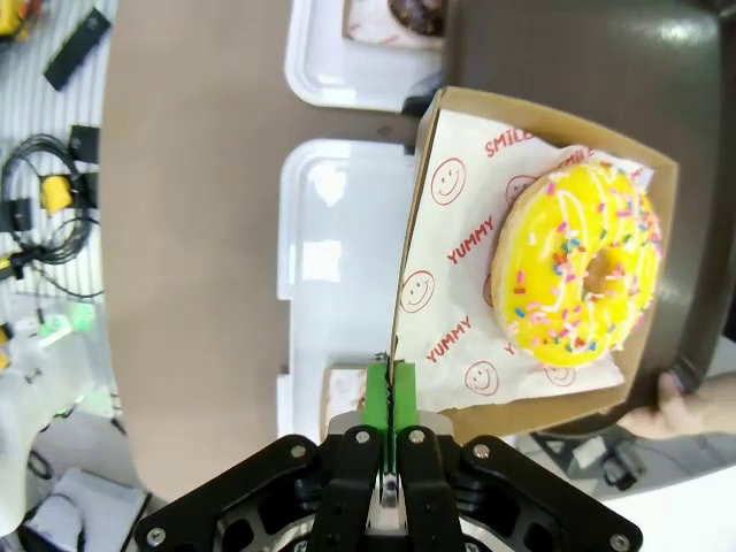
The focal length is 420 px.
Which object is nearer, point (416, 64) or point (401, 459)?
point (401, 459)

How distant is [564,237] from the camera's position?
0.136 meters

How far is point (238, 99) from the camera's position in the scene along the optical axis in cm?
42.4

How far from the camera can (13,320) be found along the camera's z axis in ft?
2.030

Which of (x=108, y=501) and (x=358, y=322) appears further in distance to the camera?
(x=108, y=501)

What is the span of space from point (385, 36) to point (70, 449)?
2.234 meters

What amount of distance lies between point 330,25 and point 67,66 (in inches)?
19.19

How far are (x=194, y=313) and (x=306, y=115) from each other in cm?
27.6

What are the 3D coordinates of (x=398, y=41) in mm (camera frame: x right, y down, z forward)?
(32, -265, 399)

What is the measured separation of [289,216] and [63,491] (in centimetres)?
201.8

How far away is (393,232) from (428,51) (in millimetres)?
210

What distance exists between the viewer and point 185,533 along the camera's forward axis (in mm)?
70

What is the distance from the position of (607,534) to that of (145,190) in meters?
0.528

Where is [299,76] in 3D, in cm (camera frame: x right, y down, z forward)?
(-7.3, -22.1, 39.8)

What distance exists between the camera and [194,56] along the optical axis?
1.333ft

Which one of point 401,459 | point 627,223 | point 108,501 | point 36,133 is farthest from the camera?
point 108,501

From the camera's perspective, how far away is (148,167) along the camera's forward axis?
44.1 centimetres

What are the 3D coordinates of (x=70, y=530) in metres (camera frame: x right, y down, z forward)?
(-1.319, 1.082, 1.257)

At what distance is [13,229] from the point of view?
56.1 cm

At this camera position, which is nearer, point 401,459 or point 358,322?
point 401,459

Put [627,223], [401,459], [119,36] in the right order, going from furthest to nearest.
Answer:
[119,36], [627,223], [401,459]

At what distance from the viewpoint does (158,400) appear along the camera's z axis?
530mm

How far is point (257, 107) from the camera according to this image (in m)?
0.428
